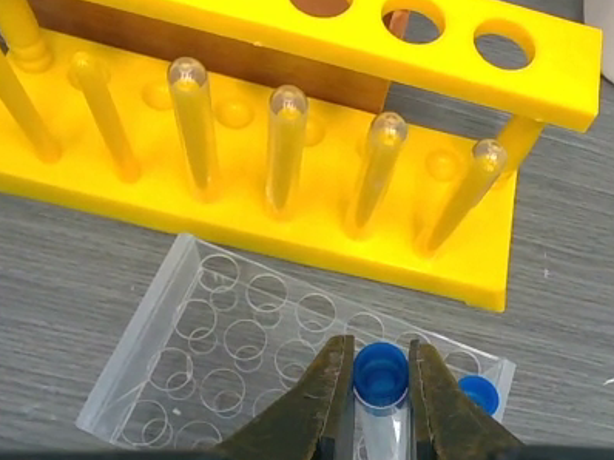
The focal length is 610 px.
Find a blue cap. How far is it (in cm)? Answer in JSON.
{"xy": [381, 363], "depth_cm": 13.8}
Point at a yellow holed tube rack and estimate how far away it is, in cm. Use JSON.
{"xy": [179, 131], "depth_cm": 20.3}
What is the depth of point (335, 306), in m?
0.255
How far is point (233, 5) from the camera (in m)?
0.186
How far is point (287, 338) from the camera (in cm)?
24.6
